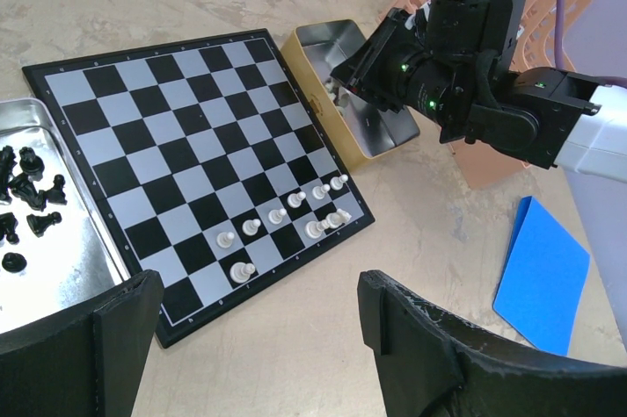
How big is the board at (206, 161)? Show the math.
Physical span: about 27.8 cm
Edge pixels: (149, 48), (269, 284)
Apparent span = sqrt((269 - 149)^2 + (284 - 48)^2) = 265 px
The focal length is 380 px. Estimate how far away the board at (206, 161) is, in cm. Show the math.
Depth = focal length * physical span / apparent span = 380 * 27.8 / 265 = 39.9 cm
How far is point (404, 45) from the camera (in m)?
0.397
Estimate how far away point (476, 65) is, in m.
0.312
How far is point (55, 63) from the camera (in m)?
0.350
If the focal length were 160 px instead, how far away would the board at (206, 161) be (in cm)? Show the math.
Depth = focal length * physical span / apparent span = 160 * 27.8 / 265 = 16.8 cm
